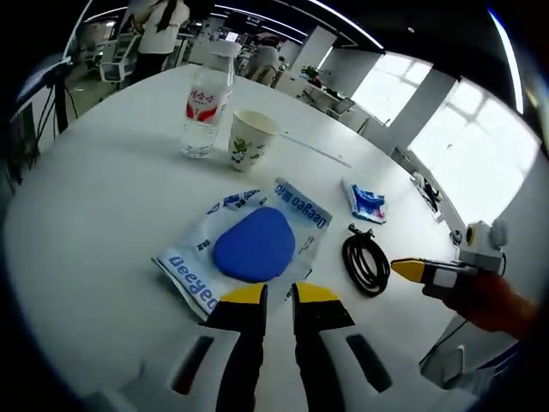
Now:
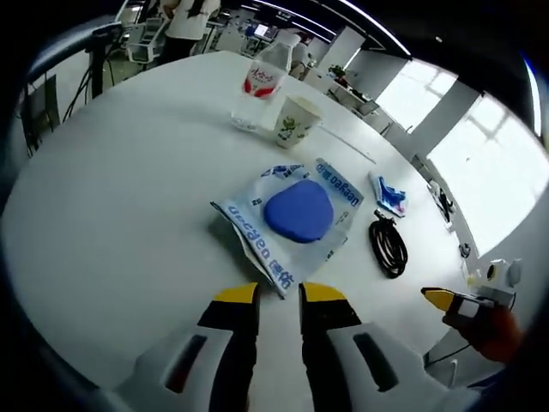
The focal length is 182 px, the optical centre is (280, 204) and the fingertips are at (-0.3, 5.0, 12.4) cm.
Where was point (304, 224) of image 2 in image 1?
[259, 262]
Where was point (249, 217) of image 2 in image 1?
[194, 265]
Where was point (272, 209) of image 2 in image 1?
[221, 250]
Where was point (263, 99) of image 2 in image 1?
[207, 123]
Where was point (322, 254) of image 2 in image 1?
[282, 292]
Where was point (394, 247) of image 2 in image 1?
[373, 261]
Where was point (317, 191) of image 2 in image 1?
[275, 219]
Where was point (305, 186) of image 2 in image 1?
[261, 215]
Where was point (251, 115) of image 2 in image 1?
[199, 141]
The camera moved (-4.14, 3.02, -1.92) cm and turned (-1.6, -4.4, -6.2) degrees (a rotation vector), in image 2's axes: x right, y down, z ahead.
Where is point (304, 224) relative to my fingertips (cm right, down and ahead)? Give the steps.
Match in image 1: (259, 262)
Lens distortion: small
With the camera's turn undone = (259, 262) rotated by (1.6, 4.4, 6.2) degrees = (267, 254)
Shift in x = 267 - 304 = -37 px
Pixels from centre = 267 - 280 = -13 px
Depth = (focal length * move right - pixels from centre * move ahead) / shift = (182 * (-4.14) - (-13) * (-1.92)) / (-37) = (-753.48 - 24.96) / (-37) = -778.44 / (-37) = 21.0 cm
Right of the camera = (x - centre x) * depth / focal length = (304 - 280) * 21.0 / 182 = 2.8 cm
Down from the camera = (y - centre y) * depth / focal length = (224 - 204) * 21.0 / 182 = 2.3 cm
Offset = (right, down, depth) - fingertips = (2.8, 2.3, 21.0) - (-0.3, 5.0, 12.4) = (3.1, -2.7, 8.6) cm
If I closed now, would that point be between the fingertips? no
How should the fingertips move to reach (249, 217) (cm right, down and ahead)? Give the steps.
Match in image 1: (194, 265)
Lens distortion: too large to triangulate
Depth ~ 17.1 cm
Right of the camera = (x - centre x) * depth / focal length = (249 - 280) * 17.1 / 182 = -2.9 cm
Down from the camera = (y - centre y) * depth / focal length = (217 - 204) * 17.1 / 182 = 1.2 cm
Offset = (right, down, depth) - fingertips = (-2.9, 1.2, 17.1) - (-0.3, 5.0, 12.4) = (-2.6, -3.8, 4.7) cm
If I closed now, would that point be between the fingertips? no
